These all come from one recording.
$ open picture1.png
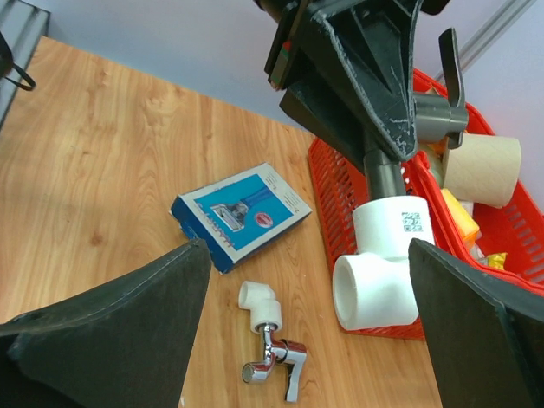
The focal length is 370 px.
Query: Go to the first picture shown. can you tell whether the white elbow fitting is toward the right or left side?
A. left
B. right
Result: B
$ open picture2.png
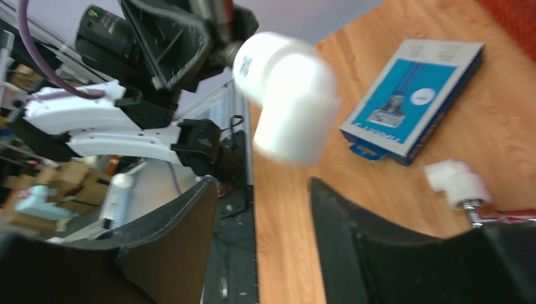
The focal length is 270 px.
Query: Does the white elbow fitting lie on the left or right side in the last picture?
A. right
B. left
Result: A
